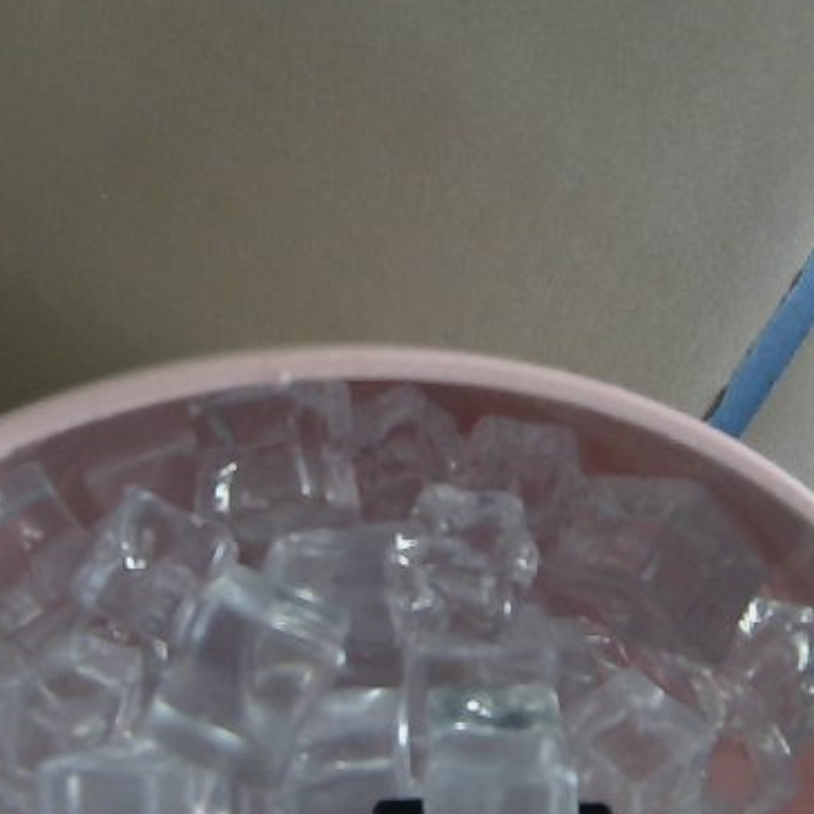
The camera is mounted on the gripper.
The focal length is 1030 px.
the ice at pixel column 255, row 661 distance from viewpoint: 16 centimeters
